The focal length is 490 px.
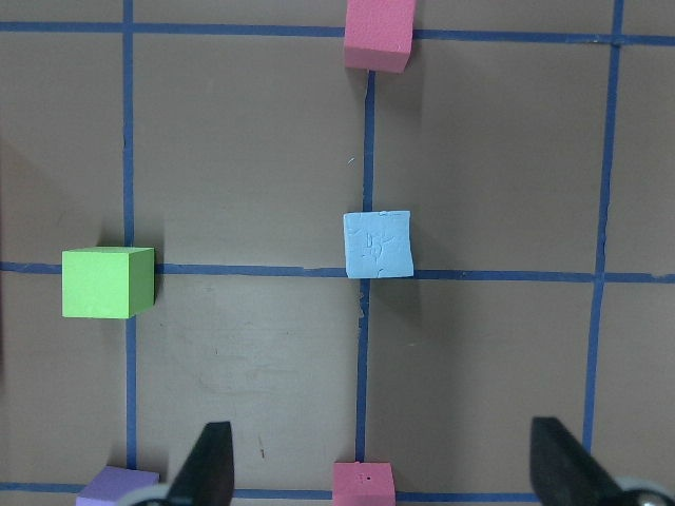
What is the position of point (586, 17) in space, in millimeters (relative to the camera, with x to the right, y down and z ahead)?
(244, -236, 483)

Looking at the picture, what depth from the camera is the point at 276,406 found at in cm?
51.3

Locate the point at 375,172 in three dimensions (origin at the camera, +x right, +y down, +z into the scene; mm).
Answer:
(36, -84, 495)

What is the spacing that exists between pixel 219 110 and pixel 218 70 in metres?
0.039

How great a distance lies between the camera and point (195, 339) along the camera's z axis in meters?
0.507

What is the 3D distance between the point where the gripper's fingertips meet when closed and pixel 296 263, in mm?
350

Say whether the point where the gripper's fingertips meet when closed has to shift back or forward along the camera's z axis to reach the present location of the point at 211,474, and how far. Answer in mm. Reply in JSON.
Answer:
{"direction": "back", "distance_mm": 36}

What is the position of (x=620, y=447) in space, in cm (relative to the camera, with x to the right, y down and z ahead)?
(29.8, 20.5, 51.8)

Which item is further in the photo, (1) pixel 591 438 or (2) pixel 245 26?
(1) pixel 591 438

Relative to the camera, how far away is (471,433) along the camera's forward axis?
1.692 ft

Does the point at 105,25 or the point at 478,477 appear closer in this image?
the point at 105,25

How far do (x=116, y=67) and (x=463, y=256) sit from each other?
1.300ft

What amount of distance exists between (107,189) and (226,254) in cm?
13.6

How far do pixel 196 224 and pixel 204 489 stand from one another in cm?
40.6

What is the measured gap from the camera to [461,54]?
485 mm

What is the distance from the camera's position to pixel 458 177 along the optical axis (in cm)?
49.5

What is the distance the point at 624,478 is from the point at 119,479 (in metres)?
0.530

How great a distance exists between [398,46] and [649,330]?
38.5 cm

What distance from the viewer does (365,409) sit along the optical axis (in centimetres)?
51.4

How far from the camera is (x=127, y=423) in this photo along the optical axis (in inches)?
20.23

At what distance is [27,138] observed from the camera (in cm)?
49.1

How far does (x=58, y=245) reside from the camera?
0.499 meters

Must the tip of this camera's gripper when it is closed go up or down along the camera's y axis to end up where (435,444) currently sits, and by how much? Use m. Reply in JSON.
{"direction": "down", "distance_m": 0.143}

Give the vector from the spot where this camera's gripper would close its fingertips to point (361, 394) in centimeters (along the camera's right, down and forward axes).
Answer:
(0.9, 8.9, 35.2)
